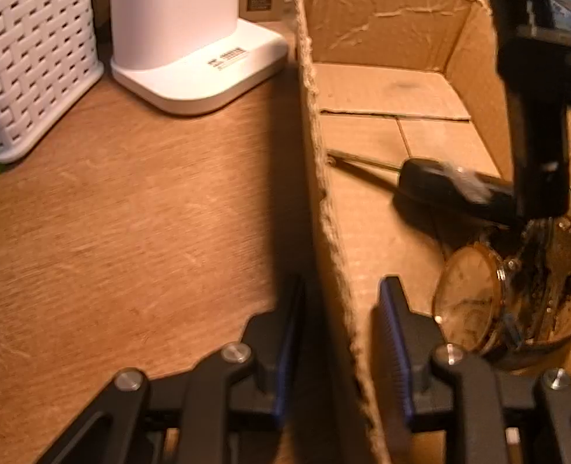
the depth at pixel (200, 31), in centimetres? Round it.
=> 19cm.
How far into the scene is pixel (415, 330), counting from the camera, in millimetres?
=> 88mm.
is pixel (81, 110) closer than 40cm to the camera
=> Yes.
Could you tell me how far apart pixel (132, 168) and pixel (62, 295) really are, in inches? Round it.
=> 3in.
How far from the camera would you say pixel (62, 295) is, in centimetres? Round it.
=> 12cm.
